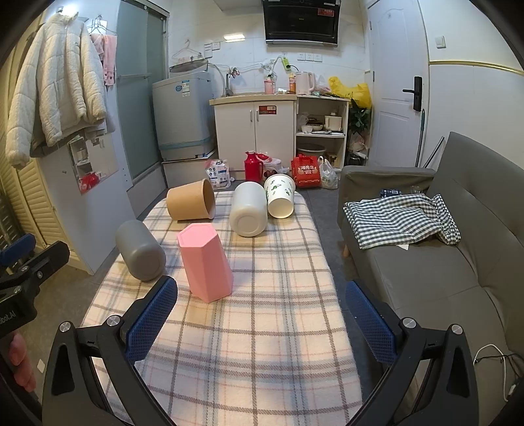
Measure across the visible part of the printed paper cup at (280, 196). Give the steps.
True size ≈ 10.3 cm
Edge pixels: (277, 173), (284, 218)
Size in pixels = sqrt((284 - 277)^2 + (218 - 173)^2) = 46 px
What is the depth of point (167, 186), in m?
1.921
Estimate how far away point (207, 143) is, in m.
1.747
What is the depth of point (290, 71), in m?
1.648
